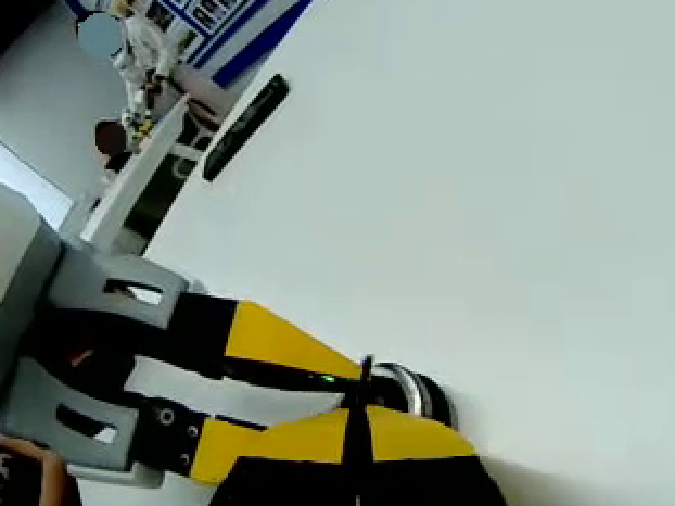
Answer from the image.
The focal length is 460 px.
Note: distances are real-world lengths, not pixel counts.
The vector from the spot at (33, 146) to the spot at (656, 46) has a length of 171 inches.
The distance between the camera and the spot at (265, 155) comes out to 17 inches.
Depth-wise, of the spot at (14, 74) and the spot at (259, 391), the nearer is the spot at (259, 391).
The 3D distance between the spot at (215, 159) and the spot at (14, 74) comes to 163 inches.
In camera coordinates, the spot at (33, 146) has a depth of 132 inches.
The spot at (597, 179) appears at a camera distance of 5 inches.
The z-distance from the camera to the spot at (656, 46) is 5 inches.
